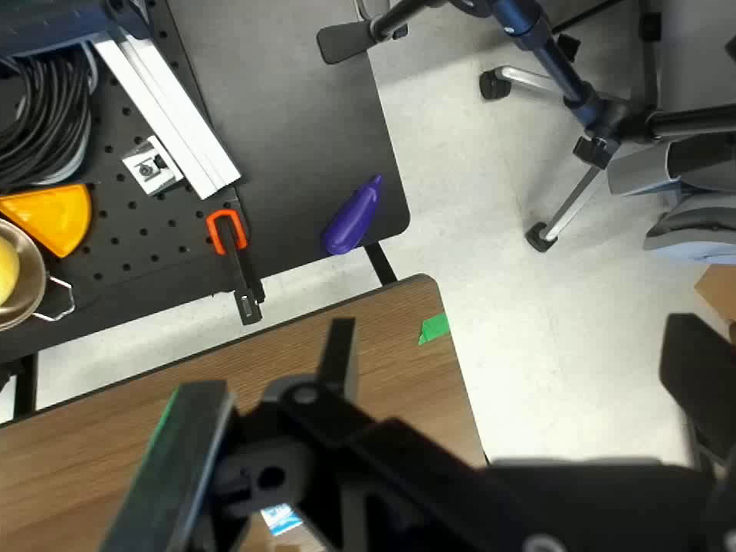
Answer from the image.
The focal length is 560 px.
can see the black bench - Yes.
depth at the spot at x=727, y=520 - 3 in.
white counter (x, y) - Not in the image.
